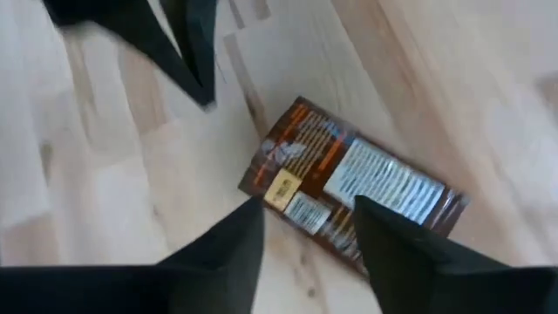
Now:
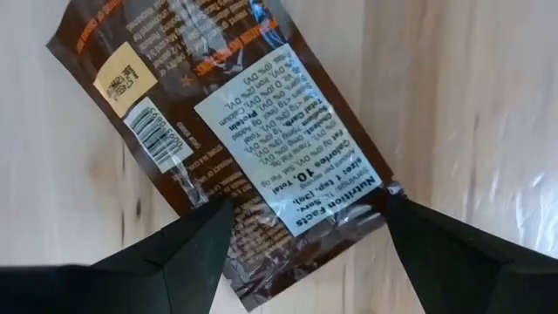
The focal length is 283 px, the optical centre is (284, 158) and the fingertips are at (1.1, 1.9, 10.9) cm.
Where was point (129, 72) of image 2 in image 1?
[286, 182]
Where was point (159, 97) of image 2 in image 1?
[305, 188]
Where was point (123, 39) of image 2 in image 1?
[280, 167]
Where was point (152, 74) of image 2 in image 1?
[298, 179]
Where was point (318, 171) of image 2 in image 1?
[404, 195]
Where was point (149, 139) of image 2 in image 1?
[302, 217]
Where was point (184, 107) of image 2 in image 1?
[317, 187]
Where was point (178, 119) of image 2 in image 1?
[318, 195]
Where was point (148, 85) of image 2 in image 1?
[297, 186]
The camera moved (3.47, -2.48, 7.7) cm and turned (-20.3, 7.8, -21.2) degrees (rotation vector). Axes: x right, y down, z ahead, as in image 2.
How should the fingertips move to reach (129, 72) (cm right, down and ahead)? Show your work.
Match in image 1: (286, 182)
Lens distortion: small
Corrected for the turn = (286, 182) rotated by (20.3, -7.8, 21.2) degrees = (257, 73)
Disparity in x = 257 - 129 = 128 px
Pixels from centre = 257 - 284 = -27 px
Depth = (focal length * move right - pixels from centre * move ahead) / disparity = (283 * 3.47 - (-27) * 7.7) / 128 = (982.01 - (-207.9)) / 128 = 1189.91 / 128 = 9.3 cm
Right of the camera = (x - centre x) * depth / focal length = (129 - 284) * 9.3 / 283 = -5.1 cm
Down from the camera = (y - centre y) * depth / focal length = (72 - 158) * 9.3 / 283 = -2.8 cm
From the fingertips = (right, down, depth) - fingertips = (-5.1, -2.8, 9.3) - (1.1, 1.9, 10.9) = (-6.2, -4.7, -1.6) cm
If I closed now, would that point be between the fingertips? no
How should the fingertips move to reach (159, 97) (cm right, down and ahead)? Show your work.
Match in image 1: (305, 188)
Lens distortion: small
Corrected for the turn = (305, 188) rotated by (20.3, -7.8, 21.2) degrees = (273, 87)
Disparity in x = 273 - 159 = 114 px
Pixels from centre = 273 - 284 = -11 px
Depth = (focal length * move right - pixels from centre * move ahead) / disparity = (283 * 3.47 - (-11) * 7.7) / 114 = (982.01 - (-84.7)) / 114 = 1066.71 / 114 = 9.4 cm
Right of the camera = (x - centre x) * depth / focal length = (159 - 284) * 9.4 / 283 = -4.2 cm
Down from the camera = (y - centre y) * depth / focal length = (97 - 158) * 9.4 / 283 = -2.0 cm
From the fingertips = (right, down, depth) - fingertips = (-4.2, -2.0, 9.4) - (1.1, 1.9, 10.9) = (-5.3, -3.9, -1.5) cm
If I closed now, would that point be between the fingertips? no
